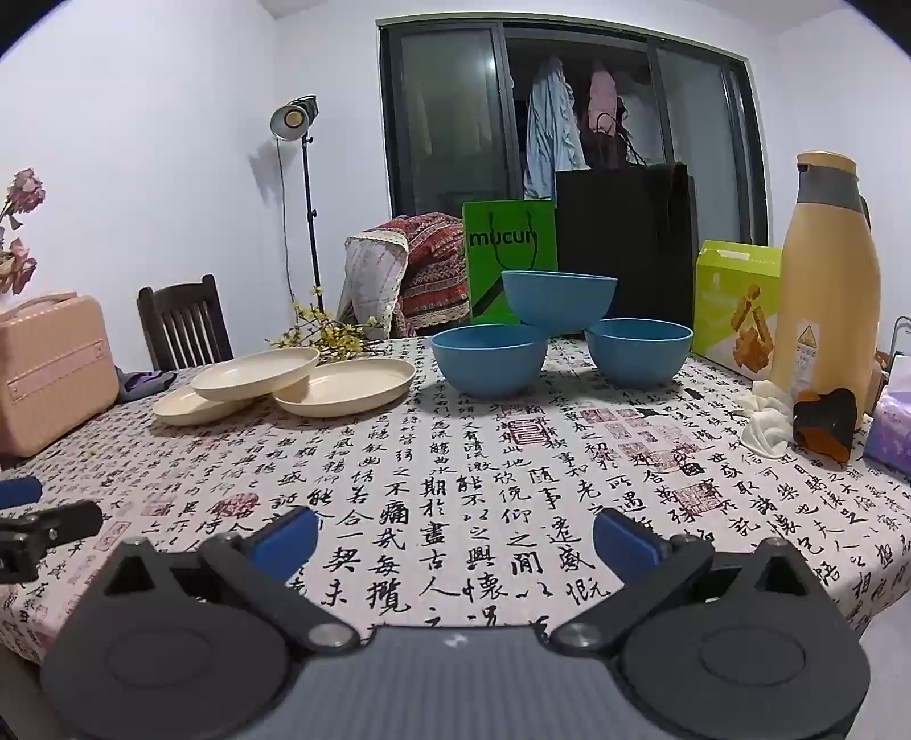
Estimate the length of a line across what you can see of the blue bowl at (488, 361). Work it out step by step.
Actual size ~ 13.0 cm
Edges: (436, 361), (543, 361)
Apparent size = 543 - 436 = 107 px
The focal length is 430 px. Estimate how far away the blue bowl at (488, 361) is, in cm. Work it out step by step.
Depth = focal length * actual size / apparent size = 430 * 13.0 / 107 = 52.2 cm
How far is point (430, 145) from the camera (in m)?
2.012
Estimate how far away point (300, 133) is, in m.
1.554
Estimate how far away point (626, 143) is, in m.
2.541
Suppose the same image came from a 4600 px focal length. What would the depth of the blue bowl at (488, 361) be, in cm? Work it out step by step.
Depth = focal length * actual size / apparent size = 4600 * 13.0 / 107 = 558.9 cm
